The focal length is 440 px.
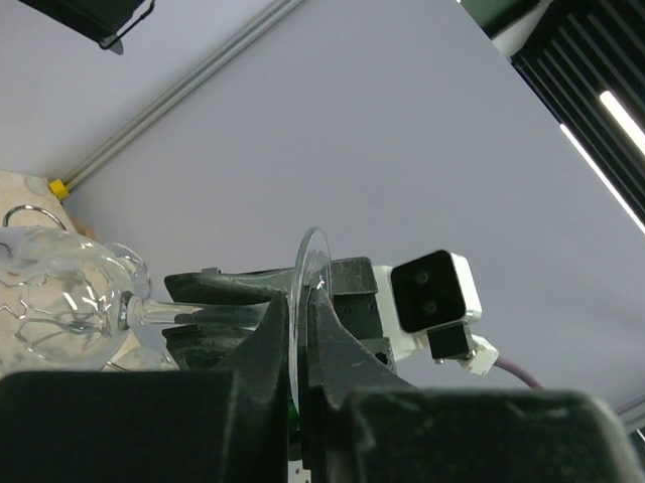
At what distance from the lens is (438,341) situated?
252 millimetres

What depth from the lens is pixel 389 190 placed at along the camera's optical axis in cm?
86.8

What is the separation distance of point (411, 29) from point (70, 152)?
0.765 meters

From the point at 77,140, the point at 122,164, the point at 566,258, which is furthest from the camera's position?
the point at 122,164

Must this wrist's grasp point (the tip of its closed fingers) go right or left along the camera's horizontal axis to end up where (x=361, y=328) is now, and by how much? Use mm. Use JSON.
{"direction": "right", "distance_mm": 28}

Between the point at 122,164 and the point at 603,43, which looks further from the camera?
the point at 603,43

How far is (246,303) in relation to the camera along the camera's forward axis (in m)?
0.189

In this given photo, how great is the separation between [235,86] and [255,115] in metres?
0.081

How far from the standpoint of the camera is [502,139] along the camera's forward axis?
82.1 cm

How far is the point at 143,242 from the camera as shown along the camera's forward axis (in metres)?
0.990

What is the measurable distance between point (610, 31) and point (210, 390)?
2900 millimetres

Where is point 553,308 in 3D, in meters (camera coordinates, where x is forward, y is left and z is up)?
(0.808, -0.420, -0.122)

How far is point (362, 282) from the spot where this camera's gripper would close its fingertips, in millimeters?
96

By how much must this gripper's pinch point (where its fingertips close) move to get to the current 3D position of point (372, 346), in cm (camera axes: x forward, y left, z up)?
(8.9, -3.4, -3.8)

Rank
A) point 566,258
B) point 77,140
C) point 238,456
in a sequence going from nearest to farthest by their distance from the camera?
point 238,456, point 566,258, point 77,140

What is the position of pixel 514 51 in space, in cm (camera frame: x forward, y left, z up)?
(293.8, -127.4, 126.4)

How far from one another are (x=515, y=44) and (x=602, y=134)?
794mm

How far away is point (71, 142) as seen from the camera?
2.972 ft

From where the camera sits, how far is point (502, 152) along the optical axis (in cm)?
82.1

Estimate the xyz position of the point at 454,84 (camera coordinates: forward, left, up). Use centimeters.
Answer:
(83.8, -24.9, 30.0)

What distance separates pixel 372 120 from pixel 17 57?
0.620 meters

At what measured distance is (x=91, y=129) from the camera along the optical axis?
906mm

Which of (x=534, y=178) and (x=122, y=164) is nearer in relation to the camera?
(x=534, y=178)

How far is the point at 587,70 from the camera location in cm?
259.7

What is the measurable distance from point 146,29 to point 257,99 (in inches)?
9.88

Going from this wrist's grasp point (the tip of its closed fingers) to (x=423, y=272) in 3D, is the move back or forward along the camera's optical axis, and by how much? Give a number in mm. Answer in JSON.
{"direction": "forward", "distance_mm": 110}

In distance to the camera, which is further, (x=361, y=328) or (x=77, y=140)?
(x=77, y=140)
